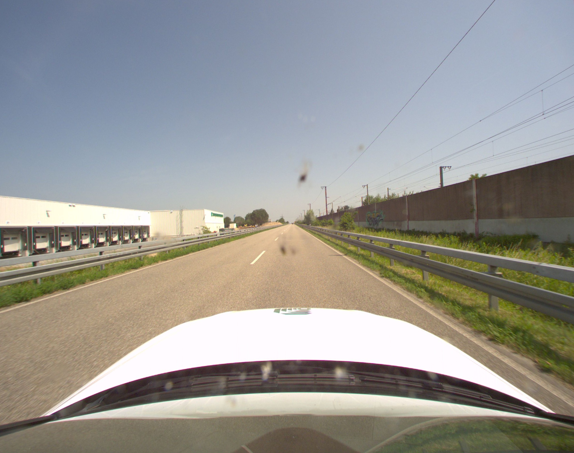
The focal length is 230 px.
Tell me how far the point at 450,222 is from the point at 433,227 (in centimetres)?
182

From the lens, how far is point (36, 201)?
118ft

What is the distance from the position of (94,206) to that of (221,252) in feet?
165

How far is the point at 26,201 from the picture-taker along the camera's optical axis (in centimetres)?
3453

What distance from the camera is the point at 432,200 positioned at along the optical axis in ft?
53.8

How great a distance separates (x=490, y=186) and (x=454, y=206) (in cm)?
279

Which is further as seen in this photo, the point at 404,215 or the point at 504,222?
the point at 404,215

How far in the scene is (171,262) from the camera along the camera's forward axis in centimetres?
963

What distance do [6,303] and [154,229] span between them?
71.5 metres

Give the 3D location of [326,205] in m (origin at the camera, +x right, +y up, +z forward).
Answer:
(11.62, 6.21, 67.17)

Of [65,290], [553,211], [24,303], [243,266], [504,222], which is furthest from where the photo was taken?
[504,222]

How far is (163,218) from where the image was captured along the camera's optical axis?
67852mm

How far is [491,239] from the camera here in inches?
412

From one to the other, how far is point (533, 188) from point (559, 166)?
1.22 metres

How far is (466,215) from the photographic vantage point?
43.5 feet

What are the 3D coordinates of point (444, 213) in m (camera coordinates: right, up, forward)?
(10.56, 0.83, 15.14)

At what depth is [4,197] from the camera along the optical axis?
31725 mm

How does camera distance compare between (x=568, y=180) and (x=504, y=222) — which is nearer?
(x=568, y=180)

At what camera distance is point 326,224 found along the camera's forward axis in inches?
1760

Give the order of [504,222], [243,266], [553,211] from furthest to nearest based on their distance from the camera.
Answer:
[504,222], [553,211], [243,266]

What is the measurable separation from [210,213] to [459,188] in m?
70.7

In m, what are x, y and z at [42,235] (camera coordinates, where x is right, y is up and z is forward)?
(-39.26, -1.38, 37.02)

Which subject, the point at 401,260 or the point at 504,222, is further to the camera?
the point at 504,222
